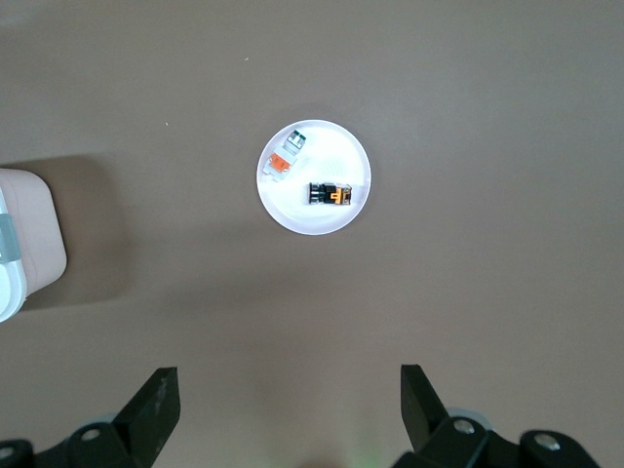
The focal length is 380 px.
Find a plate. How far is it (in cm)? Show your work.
Position in the image: (317, 220)
Edges: (313, 120), (313, 235)
Size in pixels = 235 − 120 = 115 px
True size ≈ 18.5 cm
Distance from the camera = focal length × true size / size in pixels = 380 × 18.5 / 115 = 61.1 cm
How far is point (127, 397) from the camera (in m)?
0.707
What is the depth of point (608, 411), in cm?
68.3
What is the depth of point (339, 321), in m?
0.668
